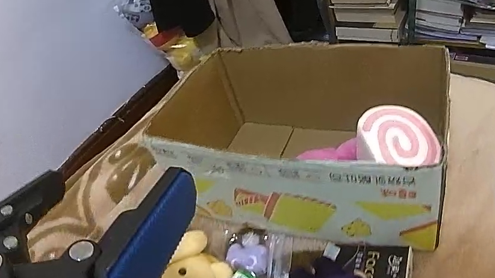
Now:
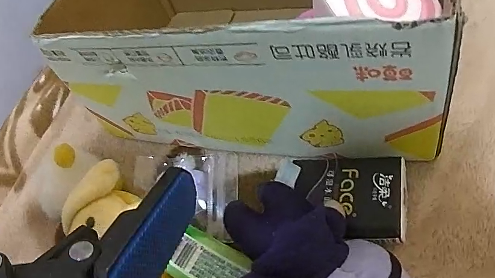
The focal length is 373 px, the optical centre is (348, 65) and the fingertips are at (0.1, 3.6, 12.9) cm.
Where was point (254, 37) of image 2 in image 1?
[320, 167]
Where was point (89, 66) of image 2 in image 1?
[193, 165]
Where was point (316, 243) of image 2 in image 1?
out of view
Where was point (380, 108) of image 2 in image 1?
[397, 214]
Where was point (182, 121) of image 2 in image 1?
[256, 210]
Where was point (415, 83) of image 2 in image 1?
[418, 201]
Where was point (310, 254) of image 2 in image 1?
out of view
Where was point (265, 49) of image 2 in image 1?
[326, 175]
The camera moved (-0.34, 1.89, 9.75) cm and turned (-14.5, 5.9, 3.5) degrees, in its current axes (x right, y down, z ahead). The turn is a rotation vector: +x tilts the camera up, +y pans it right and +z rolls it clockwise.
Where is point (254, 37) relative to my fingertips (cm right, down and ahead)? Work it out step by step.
Match in image 1: (320, 167)
Lens distortion: too large to triangulate
Depth ≈ 14.2 cm
Right of the camera = (x − centre x) × depth / focal length = (254 − 348) × 14.2 / 373 = -3.6 cm
Down from the camera = (y − centre y) × depth / focal length = (37 − 65) × 14.2 / 373 = -1.1 cm
Offset = (right, down, depth) − fingertips = (-3.6, -1.1, 14.2) − (0.1, 3.6, 12.9) = (-3.7, -4.7, 1.3) cm
Is that point where the fingertips would close? no
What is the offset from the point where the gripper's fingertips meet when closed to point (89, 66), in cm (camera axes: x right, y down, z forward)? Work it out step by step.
Match in image 1: (193, 165)
Lens distortion: too large to triangulate
Depth ≈ 17.4 cm
Right of the camera ≈ -14.7 cm
Down from the camera ≈ 0.1 cm
Offset = (right, down, depth) − fingertips = (-14.7, 0.1, 17.4) − (0.1, 3.6, 12.9) = (-14.8, -3.5, 4.5) cm
Is that point where the fingertips would close? no
